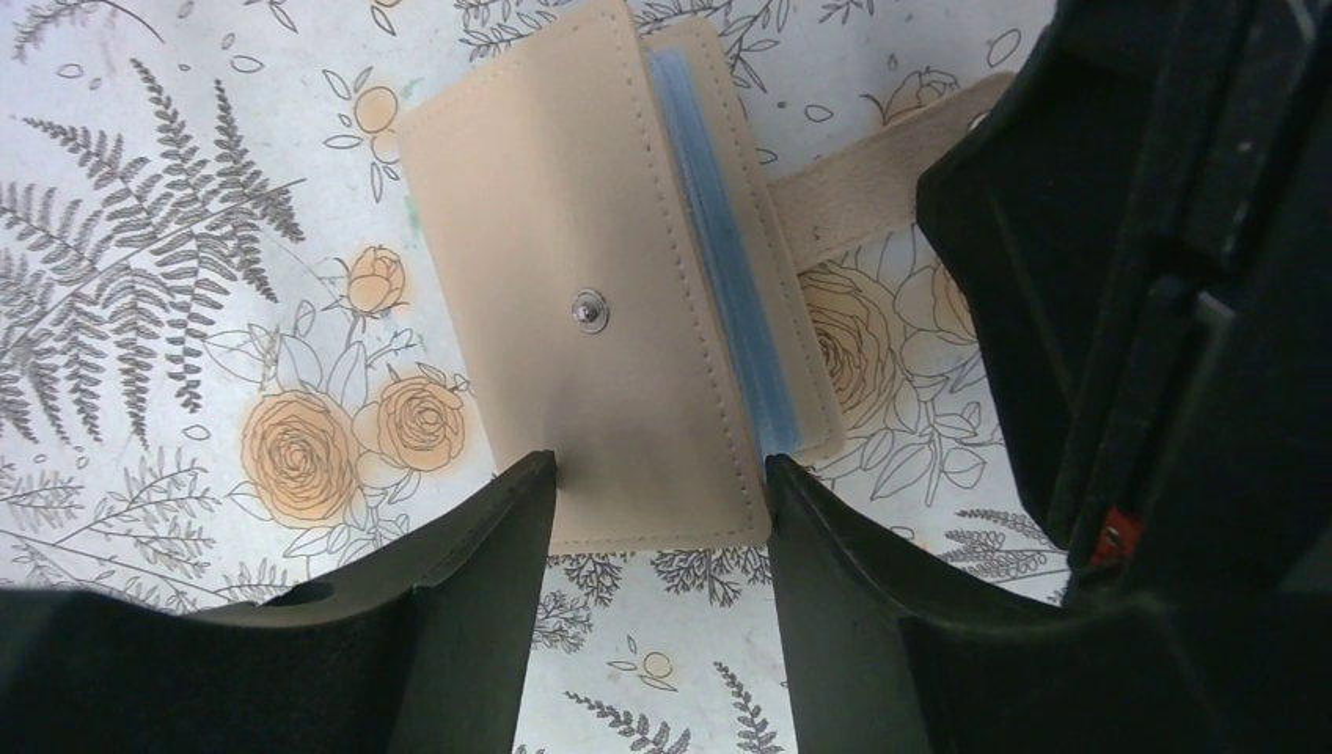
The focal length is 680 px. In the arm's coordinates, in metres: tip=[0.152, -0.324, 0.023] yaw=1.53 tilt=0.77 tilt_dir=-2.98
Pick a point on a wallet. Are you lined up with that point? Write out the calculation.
Wallet: pixel (613, 255)
Spot straight below the gripper: (659, 469)
Offset right in the image: about -0.006 m
Offset up in the image: about 0.046 m
Image right, in the arm's axes = (cos(yaw), sin(yaw)) = (cos(1.53), sin(1.53)) = (0.041, 0.999)
Image up, in the arm's axes = (-sin(yaw), cos(yaw)) = (-0.999, 0.041)
Move = offset right * image right + offset up * image up = -0.006 * (0.041, 0.999) + 0.046 * (-0.999, 0.041) = (-0.046, -0.004) m
New position = tip + move = (0.152, -0.324) + (-0.046, -0.004) = (0.106, -0.328) m
Distance to move = sqrt((-0.046)^2 + (-0.004)^2) = 0.046 m
Lined up (within 0.02 m)? 0.046 >= 0.02, so no
